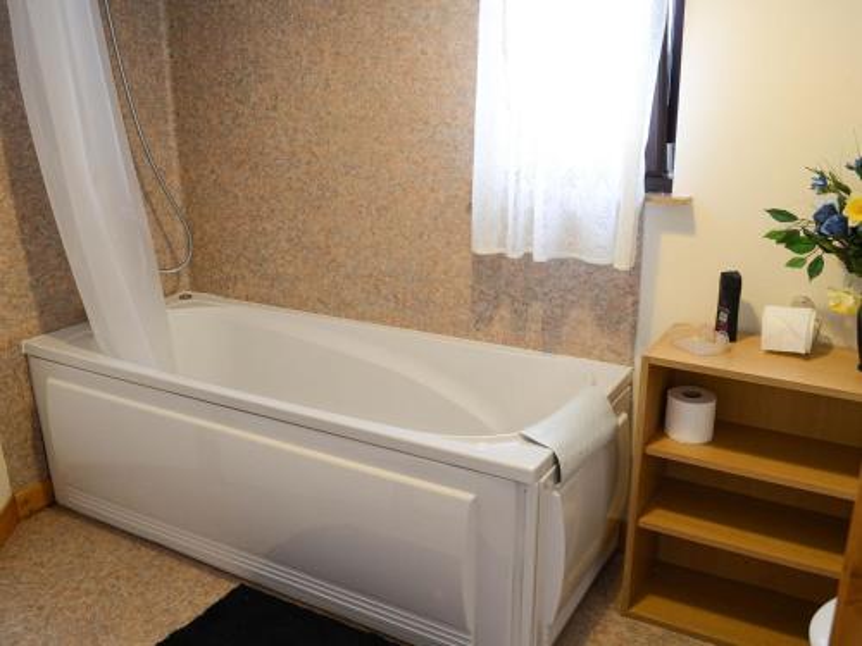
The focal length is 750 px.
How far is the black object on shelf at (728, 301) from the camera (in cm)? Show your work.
Opposite edges: (735, 270), (729, 342)
Physical size ≈ 18.2 cm
Apparent size = √((735 − 729)² + (342 − 270)²) = 72 px
Distance from the camera = focal length × physical size ÷ apparent size = 750 × 18.2 ÷ 72 = 189.6 cm
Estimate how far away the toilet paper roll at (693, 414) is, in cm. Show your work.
Opposite edges: (691, 385), (691, 444)
Physical size ≈ 15.1 cm
Apparent size = 444 − 385 = 59 px
Distance from the camera = focal length × physical size ÷ apparent size = 750 × 15.1 ÷ 59 = 191.9 cm
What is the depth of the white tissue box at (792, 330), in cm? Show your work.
Opposite edges: (760, 330), (815, 330)
Physical size ≈ 13.3 cm
Apparent size = 815 − 760 = 55 px
Distance from the camera = focal length × physical size ÷ apparent size = 750 × 13.3 ÷ 55 = 181.4 cm
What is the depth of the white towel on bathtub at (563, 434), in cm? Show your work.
Opposite edges: (539, 445), (604, 393)
Physical size ≈ 20.0 cm
Apparent size = √((604 − 539)² + (445 − 393)²) = 83 px
Distance from the camera = focal length × physical size ÷ apparent size = 750 × 20.0 ÷ 83 = 180.7 cm
